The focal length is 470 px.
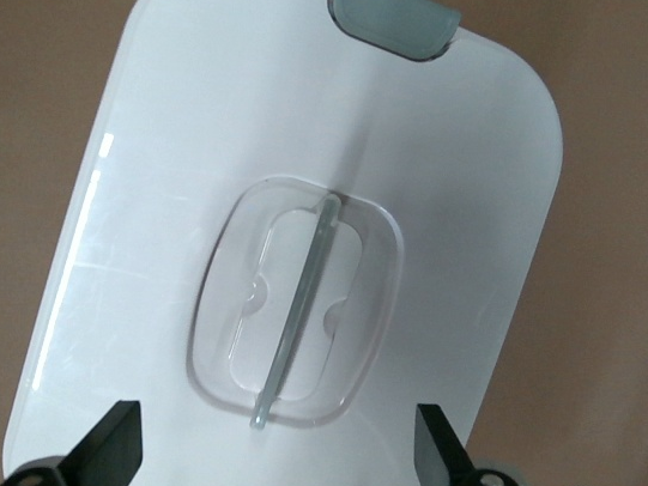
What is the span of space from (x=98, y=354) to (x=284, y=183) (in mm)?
127

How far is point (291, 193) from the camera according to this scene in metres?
0.238

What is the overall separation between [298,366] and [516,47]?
309 mm

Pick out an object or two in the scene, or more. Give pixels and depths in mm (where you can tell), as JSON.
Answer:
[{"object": "lid", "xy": [161, 162], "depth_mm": 223}, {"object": "clear recessed handle", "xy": [295, 304]}]

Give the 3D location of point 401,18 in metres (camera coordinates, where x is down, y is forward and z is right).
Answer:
(-0.115, 0.236, 0.040)

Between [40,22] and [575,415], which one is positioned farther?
[575,415]

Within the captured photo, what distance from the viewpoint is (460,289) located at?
10.23 inches

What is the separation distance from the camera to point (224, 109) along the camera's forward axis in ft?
0.743

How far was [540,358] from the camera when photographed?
437 mm

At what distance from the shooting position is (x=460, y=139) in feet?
0.820

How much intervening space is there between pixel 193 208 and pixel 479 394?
0.625 feet

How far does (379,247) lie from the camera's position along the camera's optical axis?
0.819 ft

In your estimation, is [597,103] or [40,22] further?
[597,103]

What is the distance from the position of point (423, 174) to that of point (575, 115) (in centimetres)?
22.7

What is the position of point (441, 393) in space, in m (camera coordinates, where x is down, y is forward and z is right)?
(0.085, 0.264, 0.066)

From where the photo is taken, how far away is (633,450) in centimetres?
46.3

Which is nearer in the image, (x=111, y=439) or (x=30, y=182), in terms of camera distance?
(x=111, y=439)

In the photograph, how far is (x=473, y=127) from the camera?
25.0 centimetres
